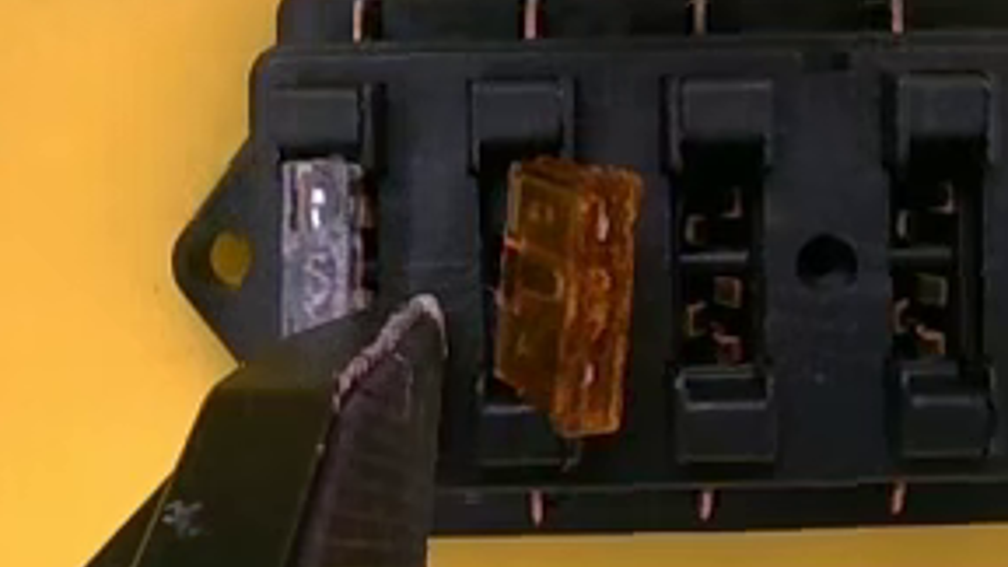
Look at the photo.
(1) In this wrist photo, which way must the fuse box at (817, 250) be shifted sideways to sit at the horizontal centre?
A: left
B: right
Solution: A
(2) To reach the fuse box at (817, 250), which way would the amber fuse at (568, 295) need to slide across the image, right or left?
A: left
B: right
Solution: B
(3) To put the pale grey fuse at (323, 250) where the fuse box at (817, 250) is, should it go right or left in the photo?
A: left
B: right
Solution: B
